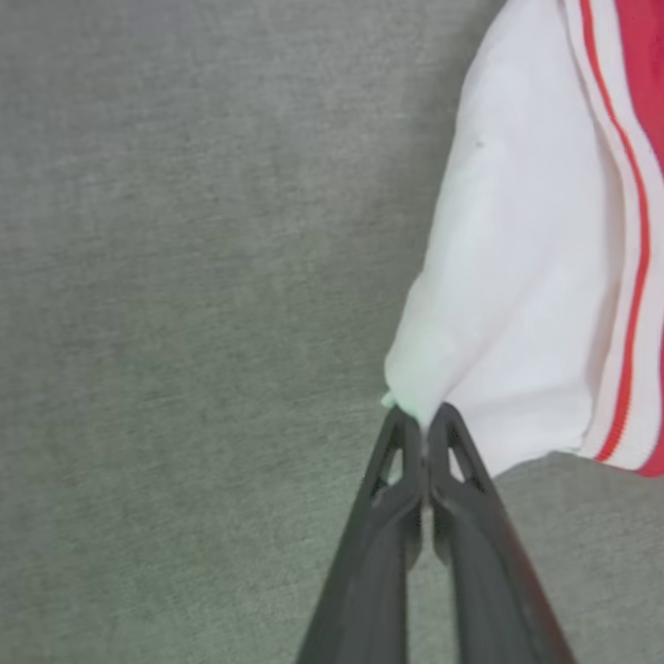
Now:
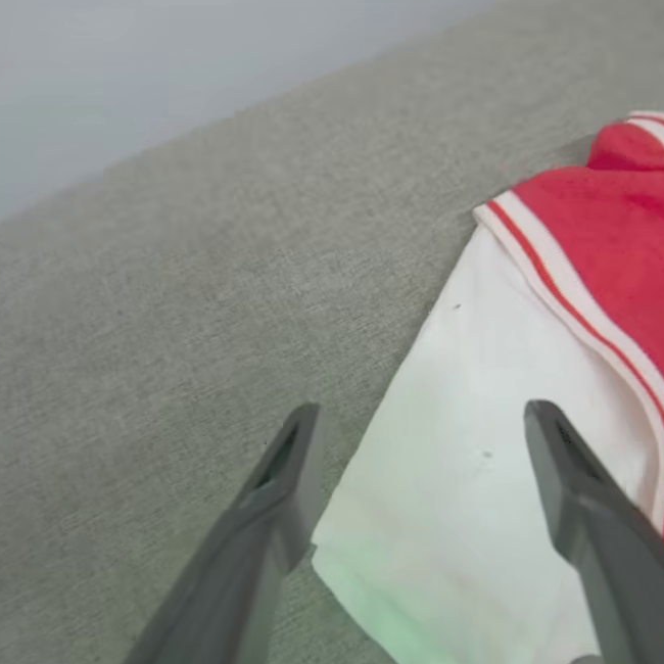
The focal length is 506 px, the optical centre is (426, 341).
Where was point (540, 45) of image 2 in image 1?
out of view
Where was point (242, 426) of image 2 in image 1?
[425, 116]
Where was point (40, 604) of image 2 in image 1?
[196, 205]
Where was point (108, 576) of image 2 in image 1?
[271, 203]
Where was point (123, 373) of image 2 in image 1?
[313, 19]
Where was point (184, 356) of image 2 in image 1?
[379, 27]
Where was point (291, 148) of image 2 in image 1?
out of view
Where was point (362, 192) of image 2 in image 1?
out of view
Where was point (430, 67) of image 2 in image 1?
out of view
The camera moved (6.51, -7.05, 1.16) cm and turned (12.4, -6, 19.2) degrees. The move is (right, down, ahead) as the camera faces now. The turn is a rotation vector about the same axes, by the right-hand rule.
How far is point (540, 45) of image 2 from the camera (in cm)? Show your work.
Same point in image 1: out of view, so can't triangulate
Estimated depth: about 26.1 cm
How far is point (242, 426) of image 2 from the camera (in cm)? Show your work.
Same point in image 1: (425, 116)
Lens distortion: small
Without the rotation = (425, 116) rotated by (-12.4, 6, -19.2) degrees = (424, 239)
Disparity in y = 239 - 426 = -187 px
Pixels from centre = 239 - 341 = -102 px
Depth = (focal length * move down - pixels from centre * move ahead) / disparity = (506 * (-7.05) - (-102) * 1.16) / (-187) = (-3567.3 - (-118.32)) / (-187) = -3448.98 / (-187) = 18.4 cm
